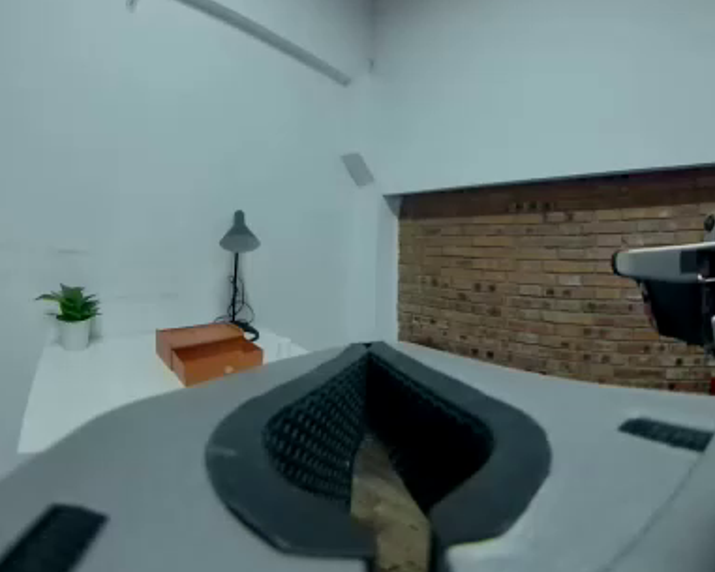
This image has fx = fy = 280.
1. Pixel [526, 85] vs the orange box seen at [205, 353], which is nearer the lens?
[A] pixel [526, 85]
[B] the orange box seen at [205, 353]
[B] the orange box seen at [205, 353]
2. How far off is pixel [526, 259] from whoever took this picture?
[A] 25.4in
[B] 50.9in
[B] 50.9in
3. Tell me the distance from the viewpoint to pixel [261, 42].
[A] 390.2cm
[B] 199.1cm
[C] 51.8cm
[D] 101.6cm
[D] 101.6cm
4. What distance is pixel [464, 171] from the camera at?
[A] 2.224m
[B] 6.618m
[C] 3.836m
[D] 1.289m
[D] 1.289m
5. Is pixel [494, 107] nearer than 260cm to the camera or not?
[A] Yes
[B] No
[A] Yes
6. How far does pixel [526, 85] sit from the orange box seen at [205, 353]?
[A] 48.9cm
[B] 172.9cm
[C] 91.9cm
[B] 172.9cm
